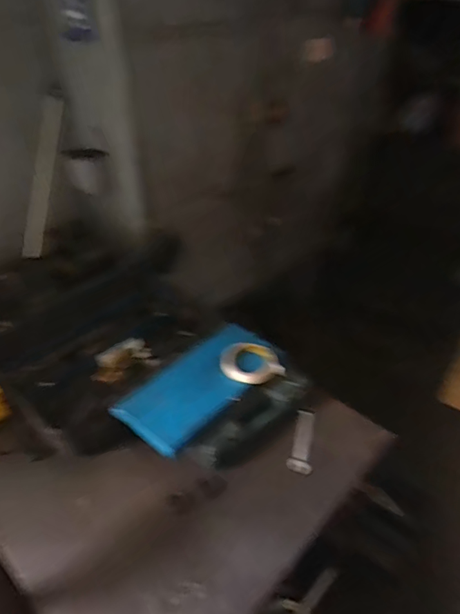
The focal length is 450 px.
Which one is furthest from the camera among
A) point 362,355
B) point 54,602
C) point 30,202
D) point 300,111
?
point 362,355

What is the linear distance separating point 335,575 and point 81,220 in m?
1.218

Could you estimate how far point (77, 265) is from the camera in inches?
48.08

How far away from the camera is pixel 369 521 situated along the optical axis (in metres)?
1.308

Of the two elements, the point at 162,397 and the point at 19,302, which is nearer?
the point at 162,397

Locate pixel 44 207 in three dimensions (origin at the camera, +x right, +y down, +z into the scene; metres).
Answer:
(-0.496, -0.267, 1.200)

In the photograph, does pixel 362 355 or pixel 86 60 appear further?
pixel 362 355

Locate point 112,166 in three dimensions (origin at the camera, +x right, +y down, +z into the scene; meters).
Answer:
(-0.307, -0.368, 1.170)

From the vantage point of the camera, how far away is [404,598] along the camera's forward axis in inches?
48.32

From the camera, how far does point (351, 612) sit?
123.1cm

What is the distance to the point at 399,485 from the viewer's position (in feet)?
5.561

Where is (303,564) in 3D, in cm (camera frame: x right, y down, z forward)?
(21.1, 73.8, 128.4)

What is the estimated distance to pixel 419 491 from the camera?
1749mm

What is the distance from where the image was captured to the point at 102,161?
117.3 centimetres

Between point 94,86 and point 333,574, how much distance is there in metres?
1.455

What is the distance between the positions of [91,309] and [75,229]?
0.220 metres

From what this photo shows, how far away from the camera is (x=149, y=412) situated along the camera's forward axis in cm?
79.8

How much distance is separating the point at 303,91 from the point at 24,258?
130.4cm

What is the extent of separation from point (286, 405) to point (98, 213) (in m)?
0.733

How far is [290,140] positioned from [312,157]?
126 mm

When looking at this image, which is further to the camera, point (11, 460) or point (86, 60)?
point (86, 60)

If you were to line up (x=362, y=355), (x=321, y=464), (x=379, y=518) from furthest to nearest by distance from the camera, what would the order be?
(x=362, y=355), (x=379, y=518), (x=321, y=464)

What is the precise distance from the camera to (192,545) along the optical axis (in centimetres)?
71.8
